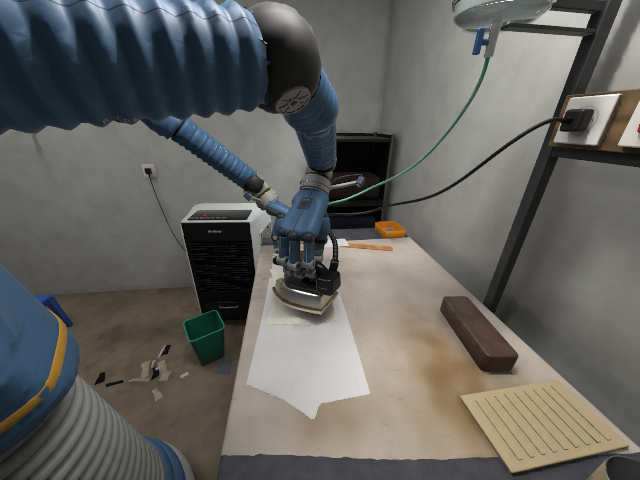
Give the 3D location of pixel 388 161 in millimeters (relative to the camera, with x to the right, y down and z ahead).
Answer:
(429, -491, 1553)

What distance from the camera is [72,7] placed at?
0.580 feet

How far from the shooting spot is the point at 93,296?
2.00 m

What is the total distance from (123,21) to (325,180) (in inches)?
19.99

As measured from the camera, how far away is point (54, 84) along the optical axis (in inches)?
7.21

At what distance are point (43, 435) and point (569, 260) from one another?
118.6cm

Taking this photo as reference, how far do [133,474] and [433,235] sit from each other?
1.33 metres

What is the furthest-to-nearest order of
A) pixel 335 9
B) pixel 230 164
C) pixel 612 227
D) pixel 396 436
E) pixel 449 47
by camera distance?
pixel 335 9, pixel 449 47, pixel 230 164, pixel 612 227, pixel 396 436

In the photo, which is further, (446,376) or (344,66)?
(344,66)

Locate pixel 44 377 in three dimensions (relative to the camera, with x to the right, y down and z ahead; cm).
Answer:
(-45.9, 22.9, 41.3)

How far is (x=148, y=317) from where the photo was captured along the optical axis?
180.1cm

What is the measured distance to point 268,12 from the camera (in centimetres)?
25.2

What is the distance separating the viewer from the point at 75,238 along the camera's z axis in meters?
1.85

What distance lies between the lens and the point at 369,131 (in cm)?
179.5

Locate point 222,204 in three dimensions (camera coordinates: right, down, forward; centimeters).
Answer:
(-67.1, -24.4, 170.8)

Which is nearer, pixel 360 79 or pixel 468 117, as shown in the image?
pixel 468 117

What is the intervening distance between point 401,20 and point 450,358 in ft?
5.73

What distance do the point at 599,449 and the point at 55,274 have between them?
2969mm

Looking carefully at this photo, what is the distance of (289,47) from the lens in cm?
25.6

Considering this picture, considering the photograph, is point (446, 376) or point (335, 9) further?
point (335, 9)

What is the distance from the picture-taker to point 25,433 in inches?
15.76

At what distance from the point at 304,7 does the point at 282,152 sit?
82.4 centimetres

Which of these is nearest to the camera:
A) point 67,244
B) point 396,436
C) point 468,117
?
point 396,436
